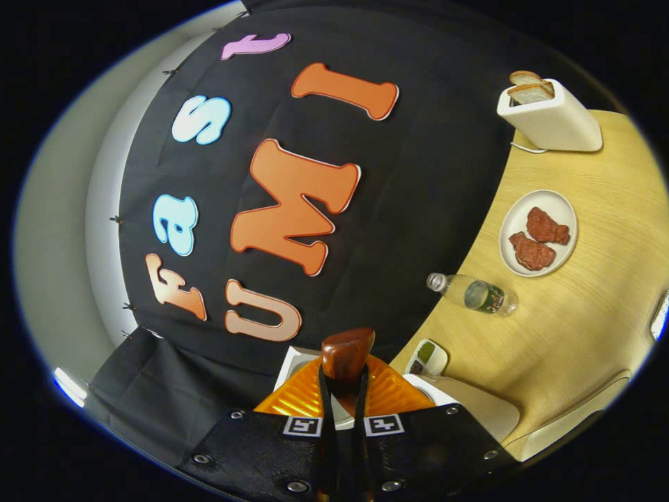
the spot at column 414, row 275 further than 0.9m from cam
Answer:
no
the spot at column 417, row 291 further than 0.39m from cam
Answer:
yes
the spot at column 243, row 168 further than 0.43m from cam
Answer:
yes
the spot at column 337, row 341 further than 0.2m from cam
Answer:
no
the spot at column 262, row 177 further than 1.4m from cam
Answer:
no
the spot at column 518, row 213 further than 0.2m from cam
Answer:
yes
